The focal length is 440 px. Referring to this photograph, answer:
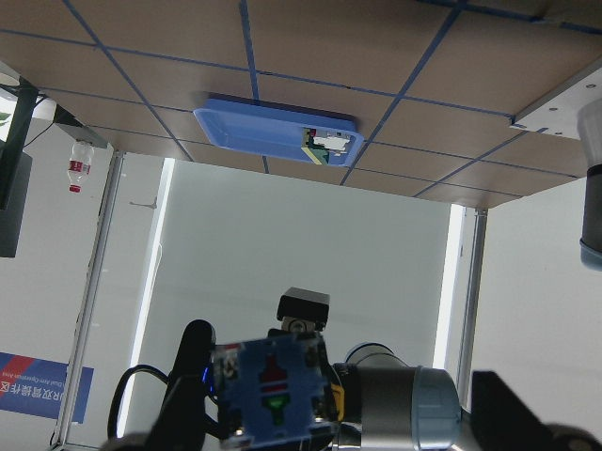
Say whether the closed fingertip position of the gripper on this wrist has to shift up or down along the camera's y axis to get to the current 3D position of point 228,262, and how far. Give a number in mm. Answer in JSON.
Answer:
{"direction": "down", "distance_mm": 151}

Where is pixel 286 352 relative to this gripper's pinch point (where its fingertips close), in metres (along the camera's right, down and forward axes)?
(-0.018, -0.010, 0.003)

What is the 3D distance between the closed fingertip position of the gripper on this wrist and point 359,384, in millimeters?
278

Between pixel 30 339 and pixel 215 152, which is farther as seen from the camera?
pixel 30 339

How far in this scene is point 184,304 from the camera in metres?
2.445

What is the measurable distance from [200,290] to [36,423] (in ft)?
3.713

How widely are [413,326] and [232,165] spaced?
5.090ft

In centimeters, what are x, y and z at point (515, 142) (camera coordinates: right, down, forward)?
(40.1, -15.7, 82.4)

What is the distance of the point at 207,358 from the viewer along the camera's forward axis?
32.3 centimetres

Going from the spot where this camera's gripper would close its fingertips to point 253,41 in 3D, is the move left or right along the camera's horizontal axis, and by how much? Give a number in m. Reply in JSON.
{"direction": "left", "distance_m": 0.080}

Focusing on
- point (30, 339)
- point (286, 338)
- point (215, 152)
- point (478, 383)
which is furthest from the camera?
point (30, 339)

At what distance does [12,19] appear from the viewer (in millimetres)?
637

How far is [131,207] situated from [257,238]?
73.6 centimetres

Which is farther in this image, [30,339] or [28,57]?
[30,339]

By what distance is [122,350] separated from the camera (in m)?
2.410

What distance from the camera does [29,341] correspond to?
240.1 centimetres

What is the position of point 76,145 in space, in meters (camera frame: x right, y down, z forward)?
(-0.709, -0.252, 1.369)

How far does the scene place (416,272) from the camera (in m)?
2.455

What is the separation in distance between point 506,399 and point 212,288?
2415 millimetres

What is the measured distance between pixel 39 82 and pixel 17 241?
66.3 cm

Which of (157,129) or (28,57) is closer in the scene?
(28,57)

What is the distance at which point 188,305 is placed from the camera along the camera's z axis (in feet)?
8.020

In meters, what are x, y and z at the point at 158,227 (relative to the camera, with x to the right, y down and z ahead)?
(-0.817, 0.013, 2.474)

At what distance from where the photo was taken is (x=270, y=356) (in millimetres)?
161

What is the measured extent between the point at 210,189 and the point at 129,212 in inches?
18.65

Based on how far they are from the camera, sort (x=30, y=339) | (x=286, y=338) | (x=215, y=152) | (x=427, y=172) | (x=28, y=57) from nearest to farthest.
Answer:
(x=286, y=338)
(x=28, y=57)
(x=427, y=172)
(x=215, y=152)
(x=30, y=339)

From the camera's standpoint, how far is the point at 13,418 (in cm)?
235.9
